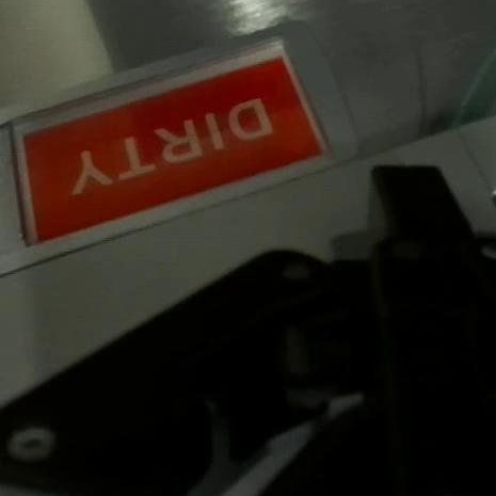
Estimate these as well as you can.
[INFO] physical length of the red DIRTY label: 3 inches
